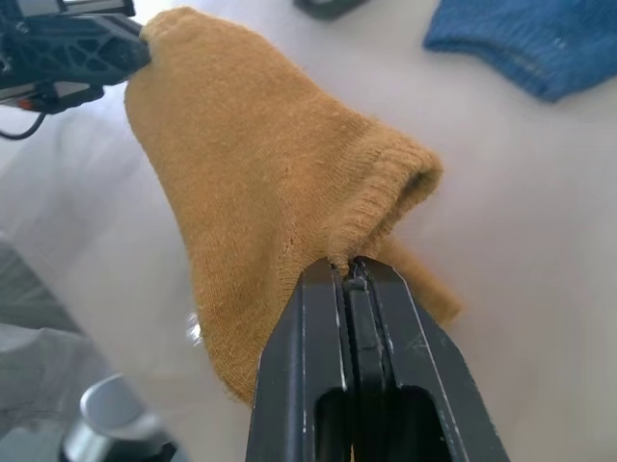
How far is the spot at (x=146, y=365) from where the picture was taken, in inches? 8.1 inches.
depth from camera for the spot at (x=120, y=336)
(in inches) 8.9 inches.
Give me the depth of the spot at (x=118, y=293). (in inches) 9.3 inches.
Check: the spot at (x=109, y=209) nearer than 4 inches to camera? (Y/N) N.
